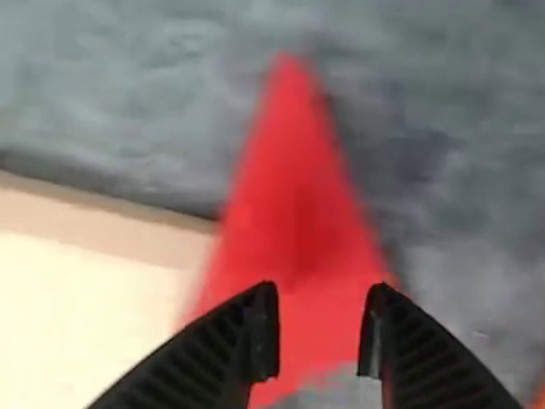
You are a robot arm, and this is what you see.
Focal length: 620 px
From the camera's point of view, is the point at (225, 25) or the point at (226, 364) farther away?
the point at (225, 25)

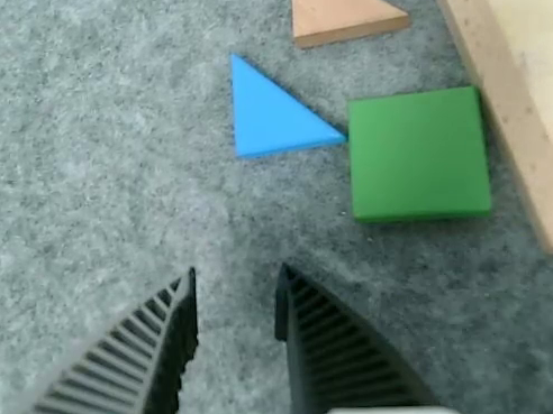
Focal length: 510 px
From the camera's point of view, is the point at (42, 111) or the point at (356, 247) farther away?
the point at (42, 111)

